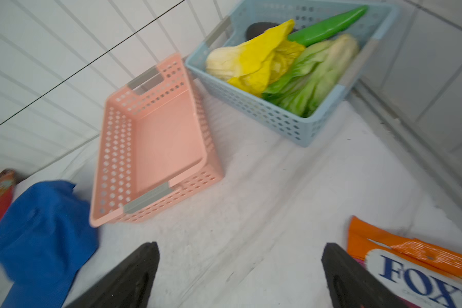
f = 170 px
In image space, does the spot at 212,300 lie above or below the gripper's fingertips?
Below
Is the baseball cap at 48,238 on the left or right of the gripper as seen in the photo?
left
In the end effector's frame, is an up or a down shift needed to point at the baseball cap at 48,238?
down
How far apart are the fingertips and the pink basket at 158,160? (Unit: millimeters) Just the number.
345
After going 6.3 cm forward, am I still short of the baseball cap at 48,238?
Yep
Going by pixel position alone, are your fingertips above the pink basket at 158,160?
Nope
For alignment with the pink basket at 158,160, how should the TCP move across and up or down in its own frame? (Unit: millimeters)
184 to the left and 97 down
